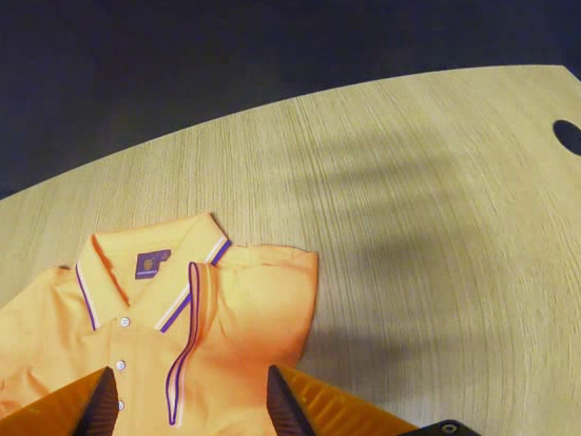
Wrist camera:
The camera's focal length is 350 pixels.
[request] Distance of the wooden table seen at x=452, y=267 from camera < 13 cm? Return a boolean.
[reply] false
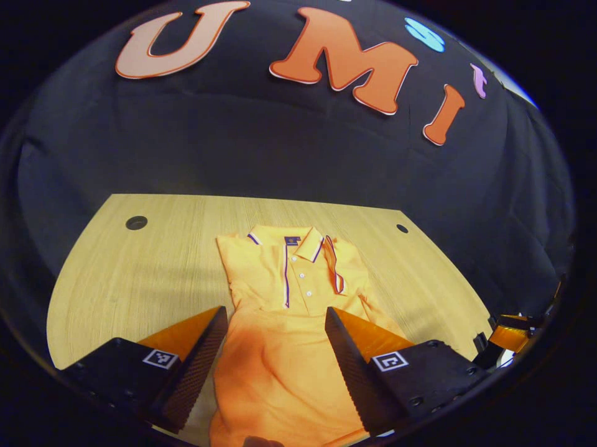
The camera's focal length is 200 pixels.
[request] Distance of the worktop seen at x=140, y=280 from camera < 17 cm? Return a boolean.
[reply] false
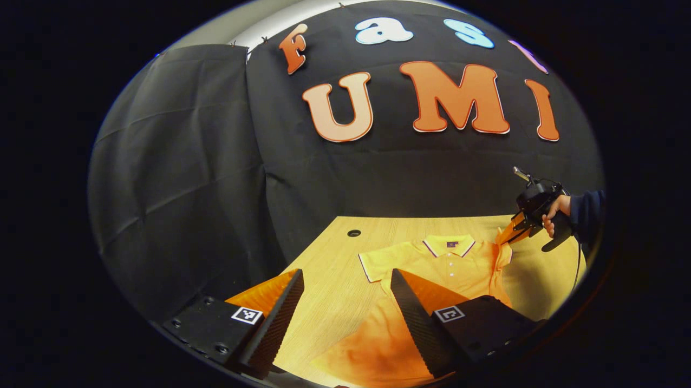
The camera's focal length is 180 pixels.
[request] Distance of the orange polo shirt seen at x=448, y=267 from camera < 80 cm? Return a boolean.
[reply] true
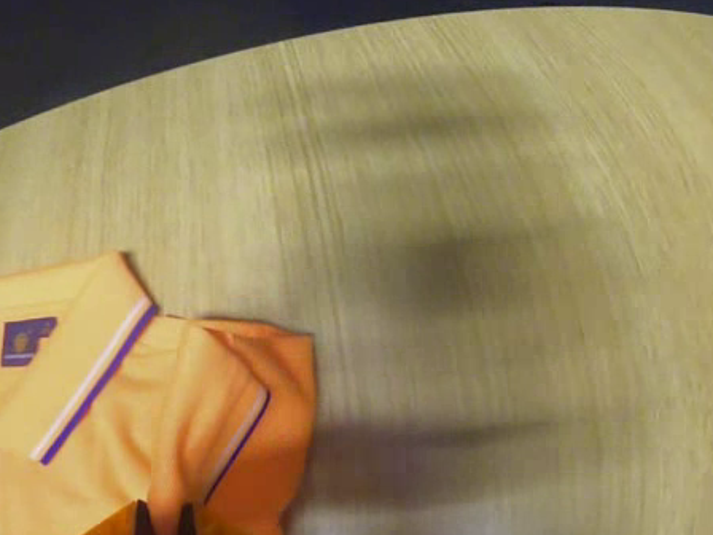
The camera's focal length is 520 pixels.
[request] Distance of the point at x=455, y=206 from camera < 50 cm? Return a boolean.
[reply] true
